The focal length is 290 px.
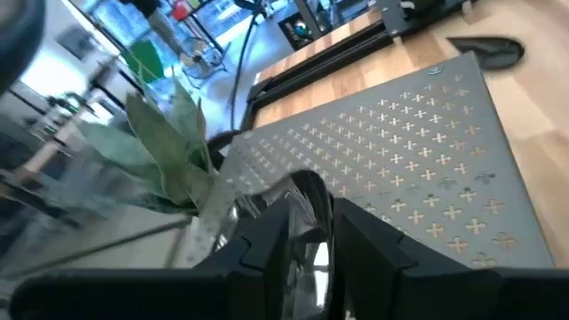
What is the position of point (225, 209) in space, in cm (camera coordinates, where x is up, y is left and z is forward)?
(-3.7, 4.9, 23.1)

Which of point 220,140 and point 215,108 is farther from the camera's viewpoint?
point 215,108

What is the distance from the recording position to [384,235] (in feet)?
0.243

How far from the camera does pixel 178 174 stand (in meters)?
0.272

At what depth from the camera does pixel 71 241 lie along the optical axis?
122.75 inches

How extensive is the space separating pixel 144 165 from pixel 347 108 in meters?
0.194

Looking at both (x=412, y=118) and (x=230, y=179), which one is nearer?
(x=412, y=118)

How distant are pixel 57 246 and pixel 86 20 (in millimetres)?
2923

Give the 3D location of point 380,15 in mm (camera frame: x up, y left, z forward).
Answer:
(277, -178, 538)

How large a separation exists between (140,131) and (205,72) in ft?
14.277

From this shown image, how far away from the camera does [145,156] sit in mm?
276

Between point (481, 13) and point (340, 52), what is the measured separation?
9.52 inches

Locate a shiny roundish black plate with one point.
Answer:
[307, 235]

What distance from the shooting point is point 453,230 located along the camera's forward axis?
125 millimetres

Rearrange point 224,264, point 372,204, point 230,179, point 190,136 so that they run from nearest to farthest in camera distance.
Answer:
point 224,264 < point 372,204 < point 230,179 < point 190,136

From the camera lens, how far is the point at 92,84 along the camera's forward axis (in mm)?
3534

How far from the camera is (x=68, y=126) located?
3062mm

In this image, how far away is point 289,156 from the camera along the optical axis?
22.7 cm
